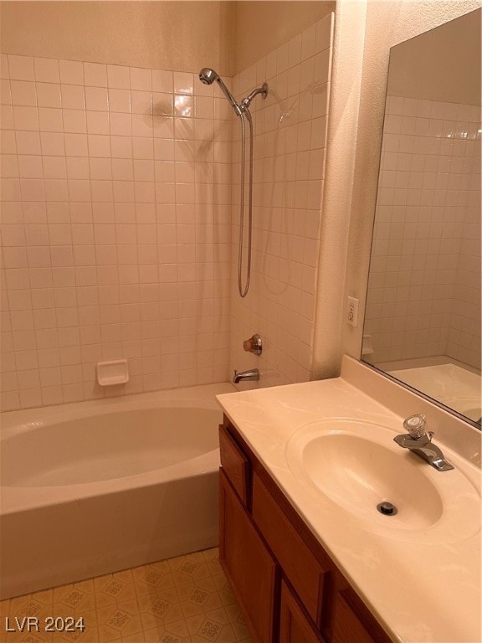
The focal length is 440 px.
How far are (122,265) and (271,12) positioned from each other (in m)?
1.28

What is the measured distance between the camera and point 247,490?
4.29 feet

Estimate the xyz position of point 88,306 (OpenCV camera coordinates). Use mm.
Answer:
(-773, -78, 2203)

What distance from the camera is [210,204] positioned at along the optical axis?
89.7 inches

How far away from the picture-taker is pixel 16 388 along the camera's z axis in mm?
2178

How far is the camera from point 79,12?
1864mm

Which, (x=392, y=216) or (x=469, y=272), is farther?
(x=392, y=216)

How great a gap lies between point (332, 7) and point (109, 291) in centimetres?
153

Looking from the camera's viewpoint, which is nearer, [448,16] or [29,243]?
[448,16]

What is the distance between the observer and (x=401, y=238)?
1.36 m

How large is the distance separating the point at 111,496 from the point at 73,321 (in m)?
0.92

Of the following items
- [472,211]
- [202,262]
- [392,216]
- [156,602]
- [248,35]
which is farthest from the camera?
[202,262]

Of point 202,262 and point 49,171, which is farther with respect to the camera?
point 202,262

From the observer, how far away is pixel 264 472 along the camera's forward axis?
3.94 feet

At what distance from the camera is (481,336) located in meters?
1.09

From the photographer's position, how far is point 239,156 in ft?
7.01

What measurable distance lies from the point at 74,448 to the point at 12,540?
648mm

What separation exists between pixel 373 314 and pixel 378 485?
0.56 meters

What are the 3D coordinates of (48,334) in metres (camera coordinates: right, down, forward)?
(-0.96, 0.06, 2.17)

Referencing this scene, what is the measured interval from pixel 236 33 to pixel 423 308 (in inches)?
64.9

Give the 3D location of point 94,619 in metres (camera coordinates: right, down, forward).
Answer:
(-0.54, 1.09, 1.59)

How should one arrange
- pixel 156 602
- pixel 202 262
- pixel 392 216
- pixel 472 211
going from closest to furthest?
pixel 472 211
pixel 392 216
pixel 156 602
pixel 202 262

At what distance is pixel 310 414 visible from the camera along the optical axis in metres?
1.34
